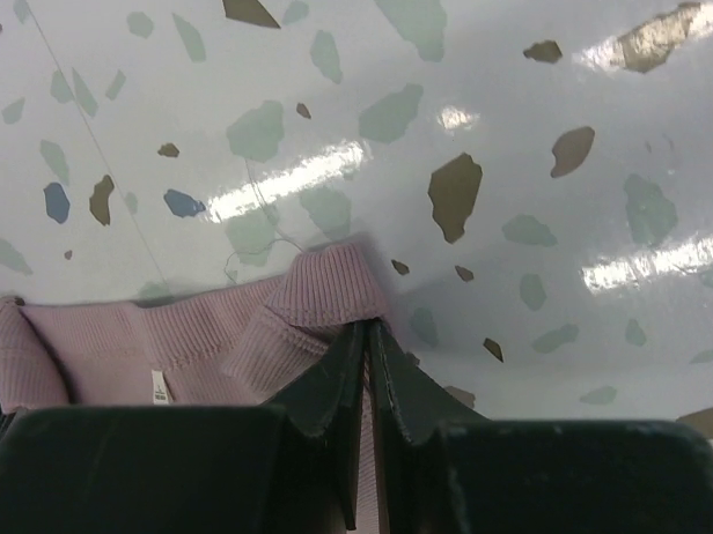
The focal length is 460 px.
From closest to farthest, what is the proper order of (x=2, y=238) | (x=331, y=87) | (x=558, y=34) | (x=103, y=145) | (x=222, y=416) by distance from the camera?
(x=222, y=416)
(x=558, y=34)
(x=331, y=87)
(x=103, y=145)
(x=2, y=238)

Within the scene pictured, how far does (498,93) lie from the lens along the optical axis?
0.388 ft

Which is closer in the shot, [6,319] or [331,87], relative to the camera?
[331,87]

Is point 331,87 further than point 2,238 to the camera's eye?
No

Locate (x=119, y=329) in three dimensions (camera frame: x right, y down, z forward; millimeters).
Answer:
(-97, 26, 188)

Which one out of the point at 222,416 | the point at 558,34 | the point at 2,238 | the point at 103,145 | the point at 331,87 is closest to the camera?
the point at 222,416

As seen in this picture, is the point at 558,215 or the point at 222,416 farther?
the point at 558,215

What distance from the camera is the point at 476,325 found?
5.53 inches

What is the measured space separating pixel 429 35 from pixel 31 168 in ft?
0.502

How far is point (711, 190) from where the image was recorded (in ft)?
0.362

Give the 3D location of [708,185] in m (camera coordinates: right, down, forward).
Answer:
(0.088, -0.020, 0.110)

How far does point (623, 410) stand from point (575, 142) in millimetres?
82

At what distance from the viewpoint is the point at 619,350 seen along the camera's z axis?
0.425 feet

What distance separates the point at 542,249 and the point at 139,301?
147 mm

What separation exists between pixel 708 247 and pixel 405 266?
0.081 m

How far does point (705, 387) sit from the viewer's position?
0.412 ft

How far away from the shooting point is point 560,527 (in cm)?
2.8

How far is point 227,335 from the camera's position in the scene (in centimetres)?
17.2

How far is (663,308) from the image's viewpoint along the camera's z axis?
122 mm

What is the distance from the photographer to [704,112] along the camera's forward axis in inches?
4.18

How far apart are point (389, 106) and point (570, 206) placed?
0.185 feet

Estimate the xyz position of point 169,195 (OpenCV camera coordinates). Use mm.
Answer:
(-64, -24, 159)

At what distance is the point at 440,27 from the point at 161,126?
9.3 centimetres
